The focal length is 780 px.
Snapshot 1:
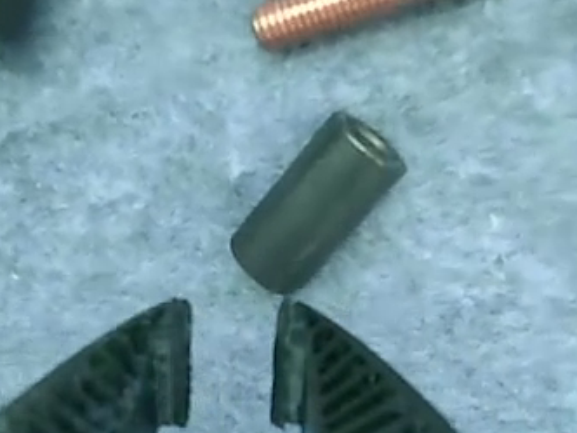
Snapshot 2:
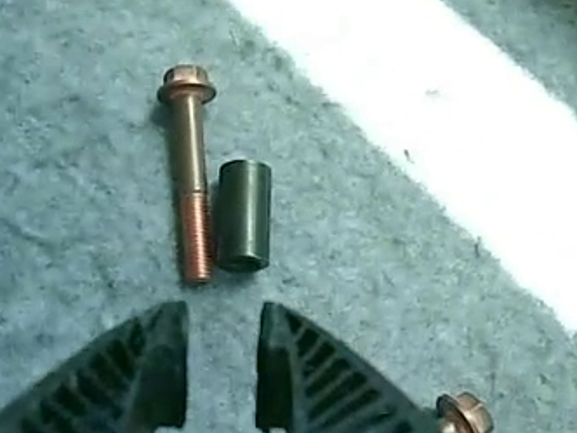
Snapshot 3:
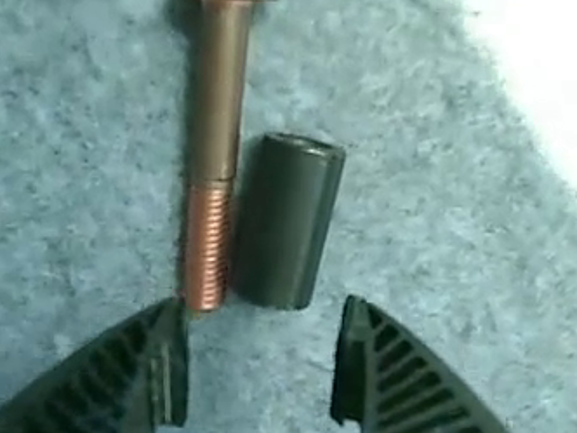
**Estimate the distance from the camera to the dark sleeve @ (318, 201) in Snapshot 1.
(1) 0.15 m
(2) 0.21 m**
1

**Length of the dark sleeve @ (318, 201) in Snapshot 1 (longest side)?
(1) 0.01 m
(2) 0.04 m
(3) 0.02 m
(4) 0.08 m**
2

